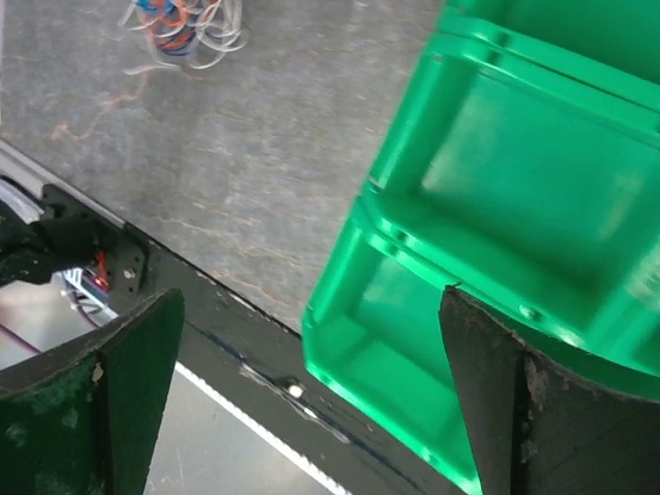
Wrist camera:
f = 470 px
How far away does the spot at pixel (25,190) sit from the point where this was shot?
619 mm
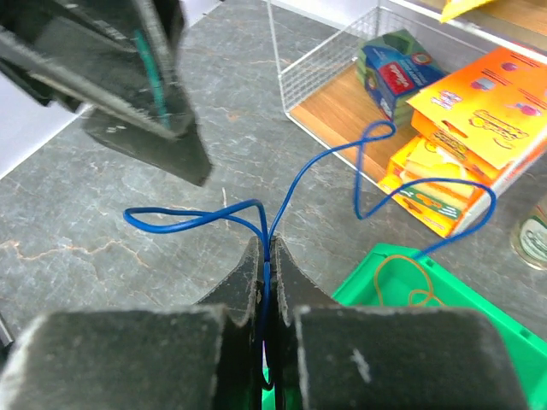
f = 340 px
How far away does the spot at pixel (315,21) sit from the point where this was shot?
629 mm
